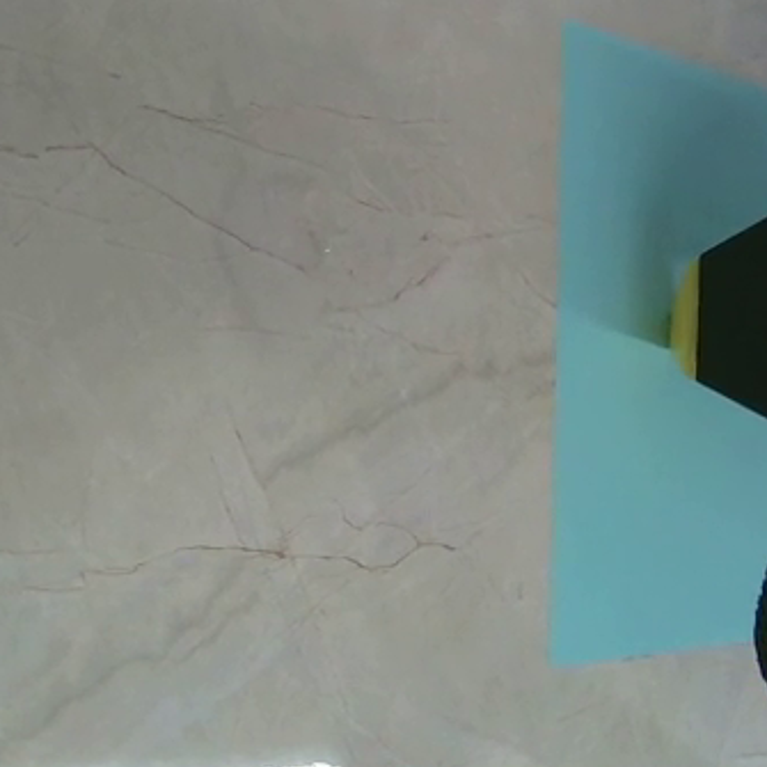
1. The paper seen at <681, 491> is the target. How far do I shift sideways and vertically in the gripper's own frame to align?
Shift 12 cm right and 12 cm down.
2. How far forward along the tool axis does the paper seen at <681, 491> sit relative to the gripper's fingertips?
Estimated 15 cm.
